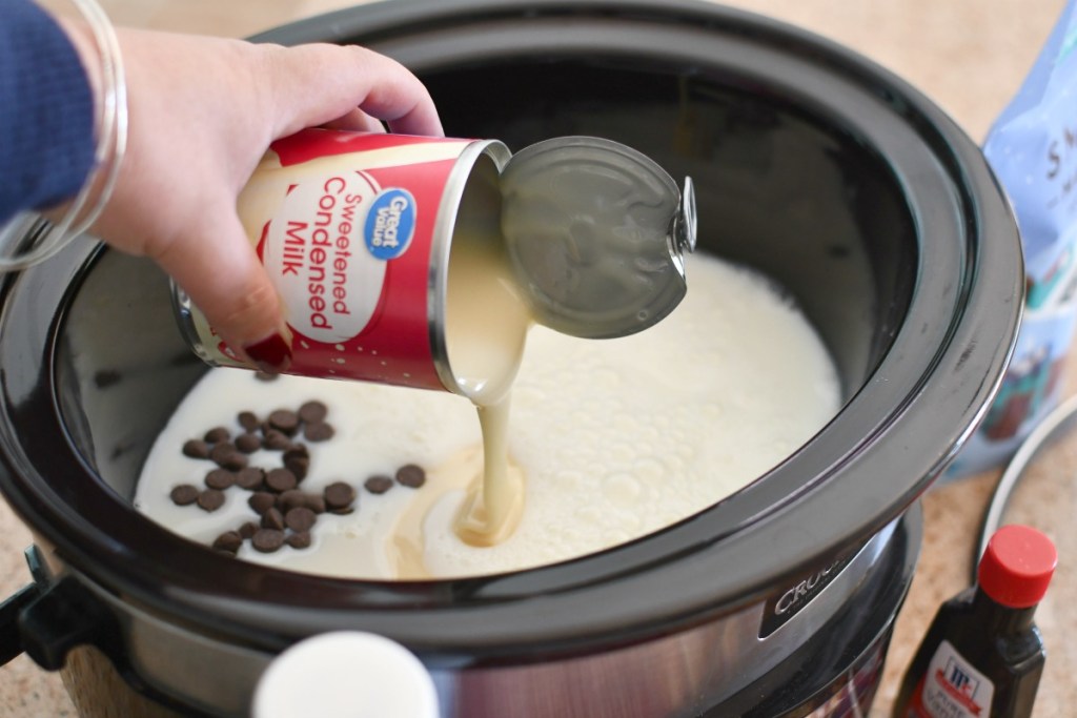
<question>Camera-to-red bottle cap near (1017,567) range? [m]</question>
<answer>about 0.537m</answer>
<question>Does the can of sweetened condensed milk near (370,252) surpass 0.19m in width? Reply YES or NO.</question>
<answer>NO</answer>
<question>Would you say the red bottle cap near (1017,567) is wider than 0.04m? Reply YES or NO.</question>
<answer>NO</answer>
